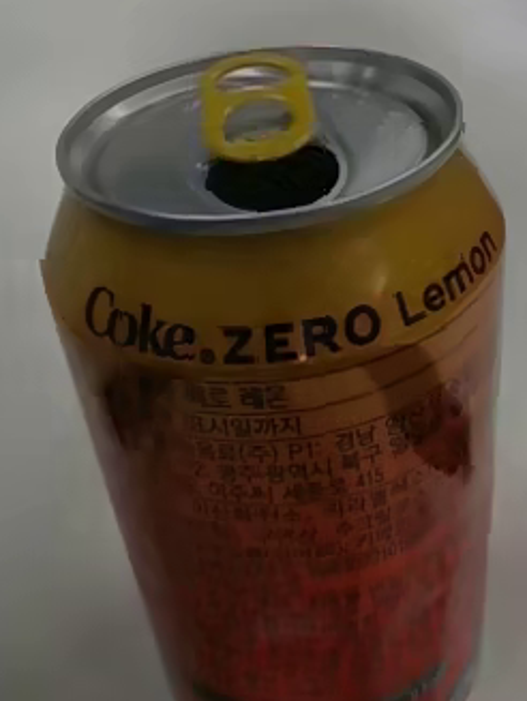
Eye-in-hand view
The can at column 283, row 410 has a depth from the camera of 0.101 meters.
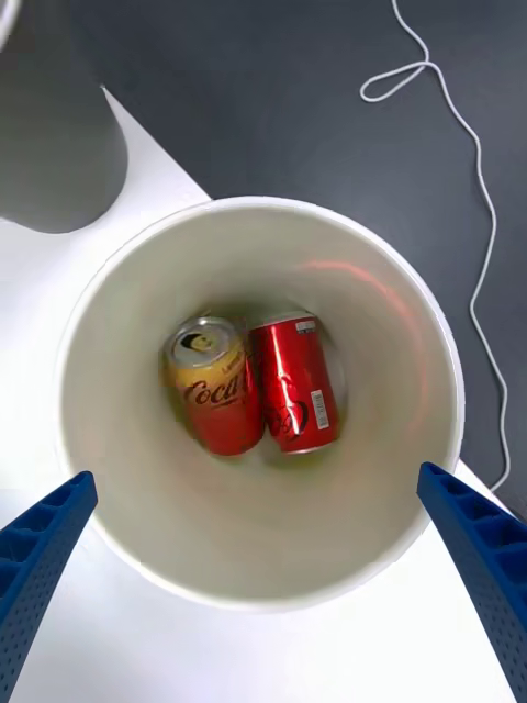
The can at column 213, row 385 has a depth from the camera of 0.313 meters.
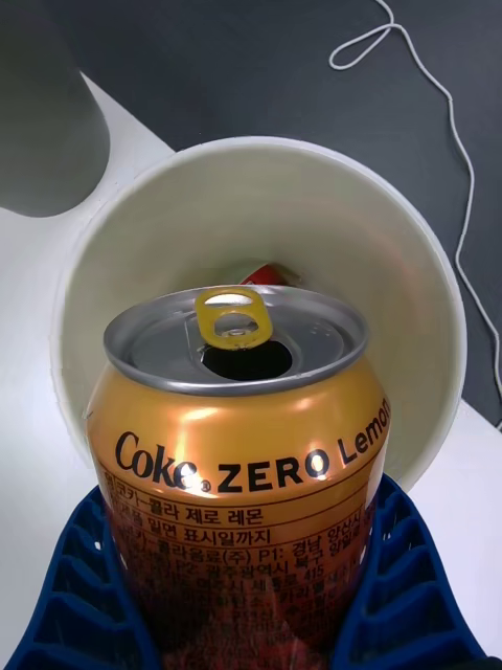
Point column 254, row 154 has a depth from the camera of 0.220 meters.
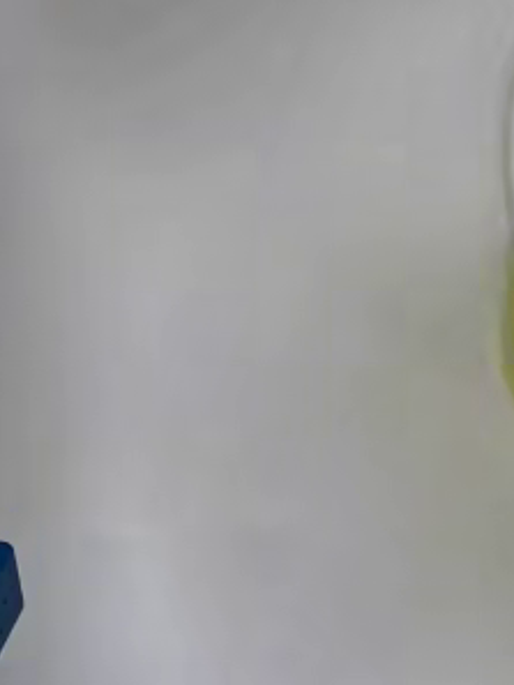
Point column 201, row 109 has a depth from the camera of 0.518 meters.
